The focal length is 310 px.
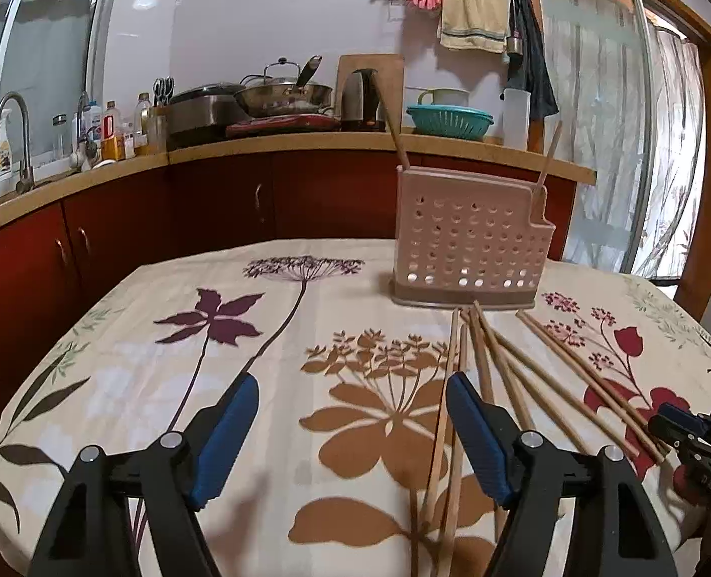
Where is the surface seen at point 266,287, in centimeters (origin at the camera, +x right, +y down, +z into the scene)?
(-11.0, -0.1, 37.4)

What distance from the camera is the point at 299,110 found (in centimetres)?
82.7

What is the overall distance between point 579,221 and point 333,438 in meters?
1.580

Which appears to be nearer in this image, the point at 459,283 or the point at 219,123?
the point at 459,283

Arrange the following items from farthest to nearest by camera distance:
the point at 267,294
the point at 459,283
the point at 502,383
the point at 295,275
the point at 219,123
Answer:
the point at 219,123 > the point at 295,275 > the point at 267,294 > the point at 459,283 > the point at 502,383

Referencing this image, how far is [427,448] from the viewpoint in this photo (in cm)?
18.0

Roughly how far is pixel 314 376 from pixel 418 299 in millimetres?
156

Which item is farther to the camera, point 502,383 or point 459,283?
point 459,283

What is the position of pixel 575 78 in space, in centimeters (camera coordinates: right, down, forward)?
(104.2, -101.4, 92.4)

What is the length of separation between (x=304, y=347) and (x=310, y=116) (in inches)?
30.05

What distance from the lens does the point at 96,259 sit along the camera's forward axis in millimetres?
556

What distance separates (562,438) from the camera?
0.172 meters

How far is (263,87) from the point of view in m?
0.759

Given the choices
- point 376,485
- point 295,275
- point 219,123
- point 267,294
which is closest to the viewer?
point 376,485

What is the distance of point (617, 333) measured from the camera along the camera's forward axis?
11.28 inches

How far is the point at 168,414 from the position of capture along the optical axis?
191 mm

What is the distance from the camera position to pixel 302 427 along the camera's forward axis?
0.195m

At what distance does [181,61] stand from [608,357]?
1923 mm

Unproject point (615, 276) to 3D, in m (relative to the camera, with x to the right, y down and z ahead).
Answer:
(0.510, -0.030, 0.447)

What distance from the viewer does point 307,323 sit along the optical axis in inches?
12.17

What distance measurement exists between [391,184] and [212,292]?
46.6cm

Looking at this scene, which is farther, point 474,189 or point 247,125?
point 247,125

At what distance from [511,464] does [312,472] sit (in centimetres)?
13.5
